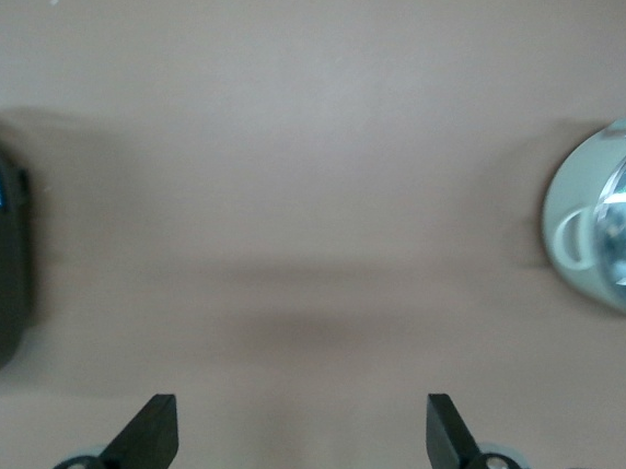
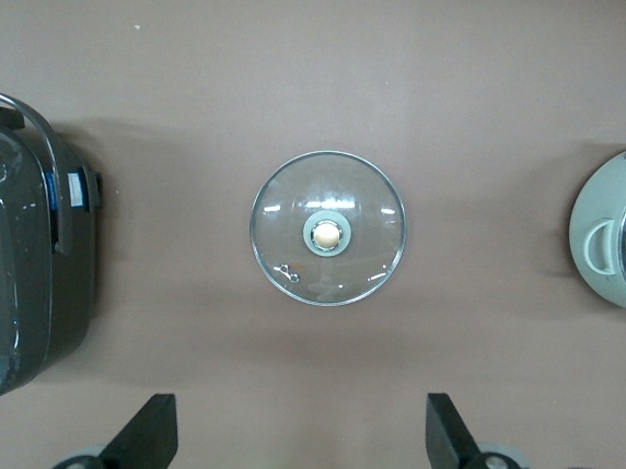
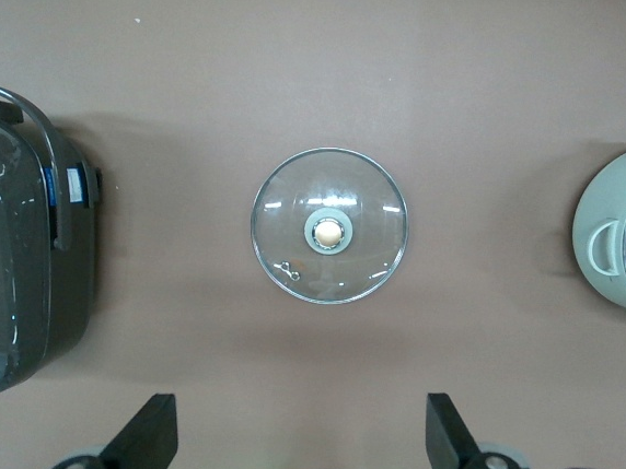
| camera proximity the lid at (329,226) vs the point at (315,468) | the lid at (329,226) |
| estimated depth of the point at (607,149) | 61.3 cm |
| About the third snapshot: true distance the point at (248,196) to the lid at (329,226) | 13.6 cm |
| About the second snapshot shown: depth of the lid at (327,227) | 61.6 cm |
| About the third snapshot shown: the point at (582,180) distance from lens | 62.1 cm |
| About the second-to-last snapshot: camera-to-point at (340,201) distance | 65.0 cm |
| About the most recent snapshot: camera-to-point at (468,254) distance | 64.5 cm |
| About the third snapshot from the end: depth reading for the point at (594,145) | 51.1 cm |
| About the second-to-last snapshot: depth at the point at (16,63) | 64.8 cm |
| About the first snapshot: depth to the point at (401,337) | 62.3 cm |
